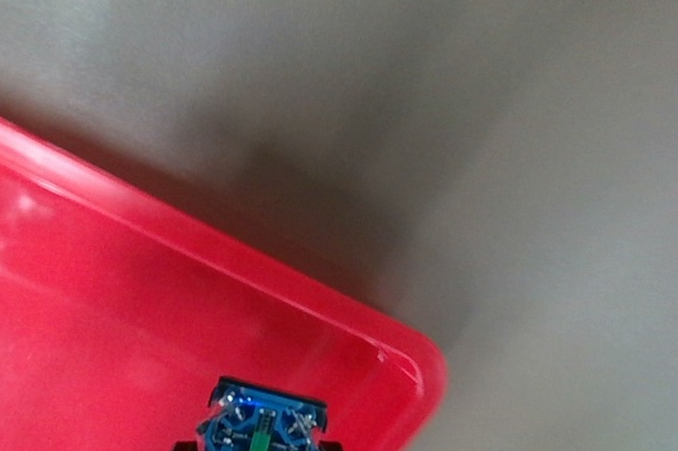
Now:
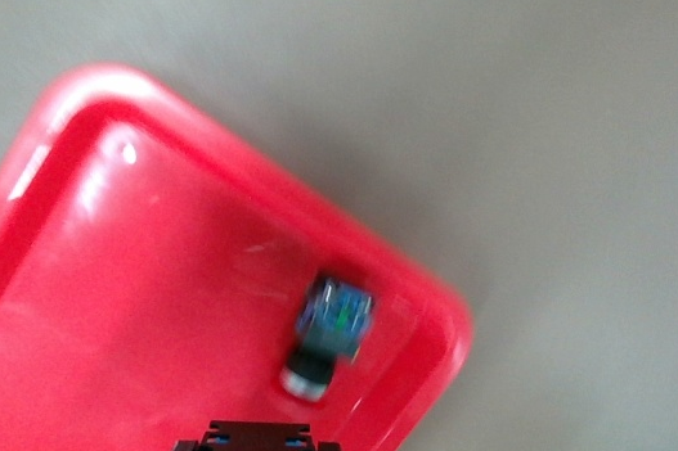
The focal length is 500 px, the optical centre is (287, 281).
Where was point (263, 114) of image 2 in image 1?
[152, 118]
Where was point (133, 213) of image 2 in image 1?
[1, 260]
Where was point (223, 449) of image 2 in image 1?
moved
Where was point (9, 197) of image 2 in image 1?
out of view
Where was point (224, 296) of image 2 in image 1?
[139, 345]
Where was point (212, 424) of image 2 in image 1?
moved
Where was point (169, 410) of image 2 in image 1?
out of view
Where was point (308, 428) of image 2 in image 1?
moved
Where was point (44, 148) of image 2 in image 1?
out of view
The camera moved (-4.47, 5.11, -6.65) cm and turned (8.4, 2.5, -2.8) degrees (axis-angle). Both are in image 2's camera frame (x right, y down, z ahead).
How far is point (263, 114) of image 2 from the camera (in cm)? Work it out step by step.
Match in image 1: (152, 118)
Lens distortion: small
Without the rotation = (152, 118) rotated by (-8.4, -2.5, 2.8) degrees = (140, 188)
Disparity in x = 140 − 263 = -123 px
Pixels from centre = 140 − 287 = -147 px
Depth = (focal length × move right − pixels from centre × move ahead) / disparity = (500 × (-4.47) − (-147) × (-6.65)) / (-123) = (-2235 − 977.55) / (-123) = -3212.55 / (-123) = 26.1 cm
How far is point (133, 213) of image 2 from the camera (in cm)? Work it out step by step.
Match in image 1: (1, 260)
Lens distortion: small
Without the rotation = (1, 260) rotated by (-8.4, -2.5, 2.8) degrees = (-30, 319)
Disparity in x = -30 − 133 = -163 px
Pixels from centre = -30 − 287 = -317 px
Depth = (focal length × move right − pixels from centre × move ahead) / disparity = (500 × (-4.47) − (-317) × (-6.65)) / (-163) = (-2235 − 2108.05) / (-163) = -4343.05 / (-163) = 26.6 cm
